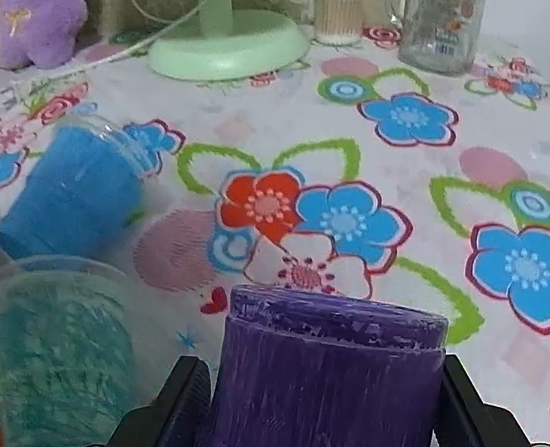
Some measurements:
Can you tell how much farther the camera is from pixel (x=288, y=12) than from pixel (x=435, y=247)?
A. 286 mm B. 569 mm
A. 286 mm
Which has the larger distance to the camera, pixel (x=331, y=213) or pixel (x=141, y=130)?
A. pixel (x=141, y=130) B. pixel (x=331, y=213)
A. pixel (x=141, y=130)
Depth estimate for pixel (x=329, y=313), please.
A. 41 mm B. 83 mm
B. 83 mm
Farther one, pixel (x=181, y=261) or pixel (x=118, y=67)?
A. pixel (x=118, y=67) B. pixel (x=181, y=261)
A. pixel (x=118, y=67)
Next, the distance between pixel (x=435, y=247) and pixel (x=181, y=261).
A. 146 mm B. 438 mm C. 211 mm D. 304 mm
A. 146 mm
